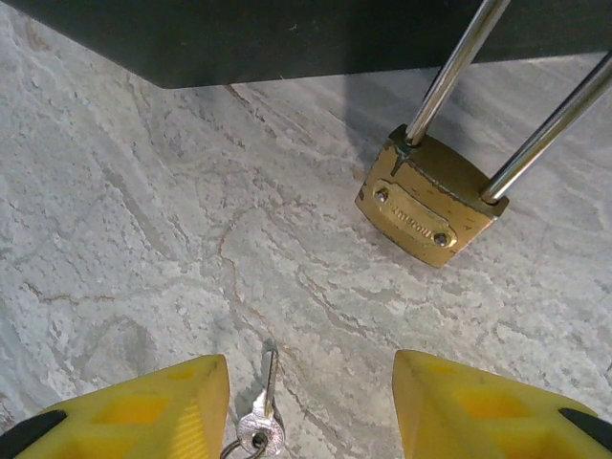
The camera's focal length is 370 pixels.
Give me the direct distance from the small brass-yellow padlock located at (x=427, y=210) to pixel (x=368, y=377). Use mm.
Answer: 53
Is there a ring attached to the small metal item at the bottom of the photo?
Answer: Yes, there is.
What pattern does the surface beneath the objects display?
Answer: A grey, stone-like veined pattern
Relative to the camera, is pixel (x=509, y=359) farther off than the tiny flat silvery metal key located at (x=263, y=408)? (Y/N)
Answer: N
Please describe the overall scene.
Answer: A brass-coloured padlock with a long metal shackle lies on a grey, veined surface, near a dark object along the top edge. A small silver key on a ring lies near the bottom of the view. Two yellow gripper fingers extend into the frame from the lower corners.
